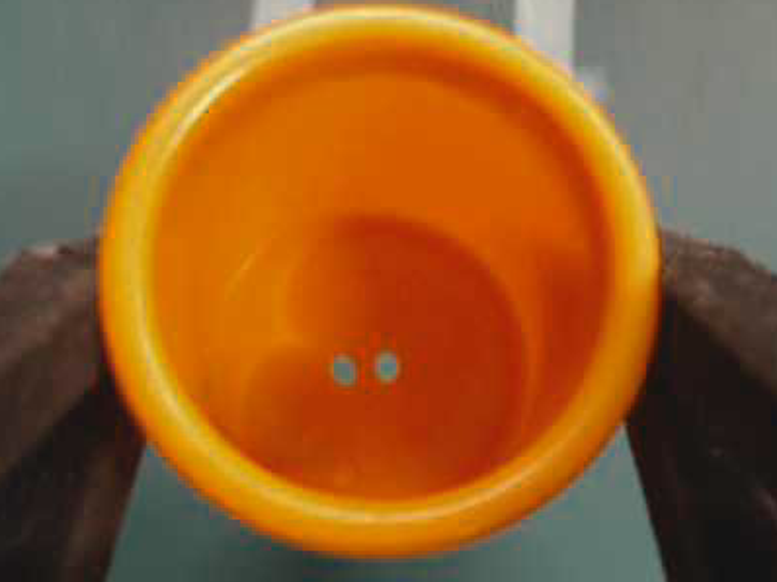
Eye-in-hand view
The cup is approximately 2 inches in width.
